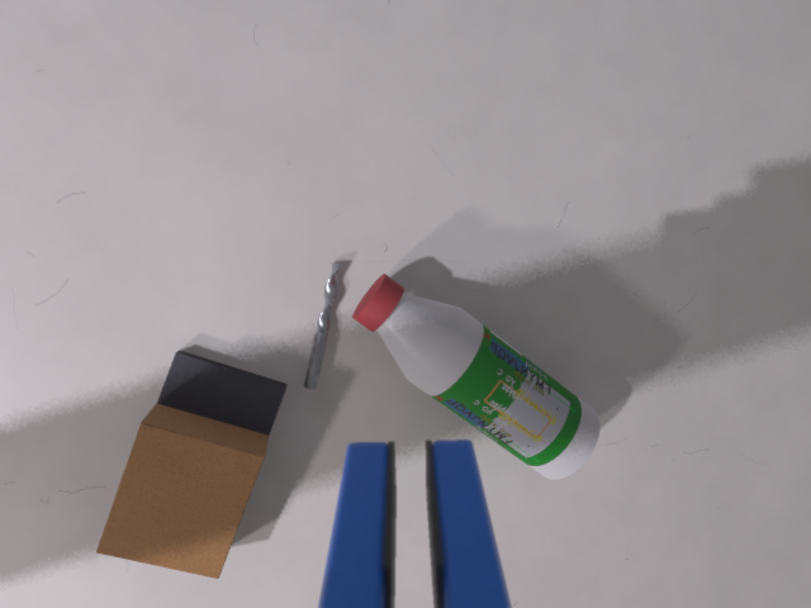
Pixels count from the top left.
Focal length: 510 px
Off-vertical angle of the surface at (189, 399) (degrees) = 90 degrees
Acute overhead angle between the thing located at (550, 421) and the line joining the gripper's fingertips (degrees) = 38 degrees
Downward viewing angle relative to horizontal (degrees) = 77 degrees
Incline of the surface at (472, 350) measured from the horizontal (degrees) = 18 degrees
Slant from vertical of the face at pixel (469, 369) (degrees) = 87 degrees
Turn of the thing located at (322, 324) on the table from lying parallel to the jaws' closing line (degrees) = 76 degrees
